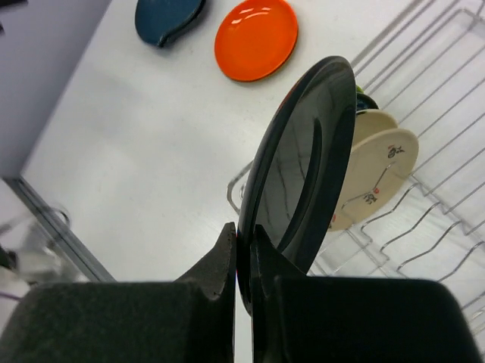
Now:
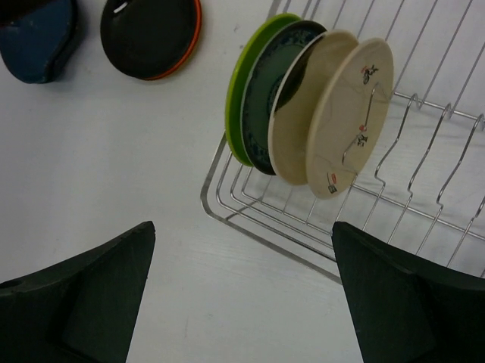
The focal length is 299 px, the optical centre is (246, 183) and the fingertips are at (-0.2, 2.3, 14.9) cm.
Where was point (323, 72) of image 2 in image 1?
[357, 133]
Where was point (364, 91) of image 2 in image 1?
[387, 162]
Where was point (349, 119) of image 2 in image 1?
[366, 177]
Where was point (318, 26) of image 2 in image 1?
[371, 101]
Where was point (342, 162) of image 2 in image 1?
[342, 208]
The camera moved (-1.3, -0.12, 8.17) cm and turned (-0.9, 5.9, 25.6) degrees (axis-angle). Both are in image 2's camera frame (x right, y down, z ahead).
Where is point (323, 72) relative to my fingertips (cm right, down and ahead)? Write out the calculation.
Match in image 1: (357, 133)
Lens distortion: small
Without the rotation = (357, 133) rotated by (0.9, -5.9, -25.6) degrees = (292, 94)
Parallax in x = 292 − 323 = -31 px
Pixels from centre = 292 − 246 = 46 px
Depth = (focal length × move right − pixels from centre × move ahead) ÷ parallax = (299 × (-1.3) − 46 × 8.17) ÷ (-31) = (-388.7 − 375.82) ÷ (-31) = -764.52 ÷ (-31) = 24.7 cm
Right of the camera = (x − centre x) × depth ÷ focal length = (323 − 246) × 24.7 ÷ 299 = 6.4 cm
Down from the camera = (y − centre y) × depth ÷ focal length = (72 − 183) × 24.7 ÷ 299 = -9.2 cm
Offset = (right, down, depth) − fingertips = (6.4, -9.2, 24.7) − (-0.2, 2.3, 14.9) = (6.6, -11.5, 9.8) cm
Between the fingers? no
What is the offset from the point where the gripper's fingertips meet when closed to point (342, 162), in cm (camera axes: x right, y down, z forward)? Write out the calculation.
Match in image 1: (342, 208)
Lens distortion: small
Without the rotation = (342, 208) rotated by (0.9, -5.9, -25.6) degrees = (310, 167)
Parallax in x = 310 − 342 = -32 px
Pixels from centre = 310 − 246 = 64 px
Depth = (focal length × move right − pixels from centre × move ahead) ÷ parallax = (299 × (-1.3) − 64 × 8.17) ÷ (-32) = (-388.7 − 522.88) ÷ (-32) = -911.58 ÷ (-32) = 28.5 cm
Right of the camera = (x − centre x) × depth ÷ focal length = (342 − 246) × 28.5 ÷ 299 = 9.2 cm
Down from the camera = (y − centre y) × depth ÷ focal length = (162 − 183) × 28.5 ÷ 299 = -2.0 cm
Offset = (right, down, depth) − fingertips = (9.2, -2.0, 28.5) − (-0.2, 2.3, 14.9) = (9.4, -4.3, 13.6) cm
Between the fingers? no
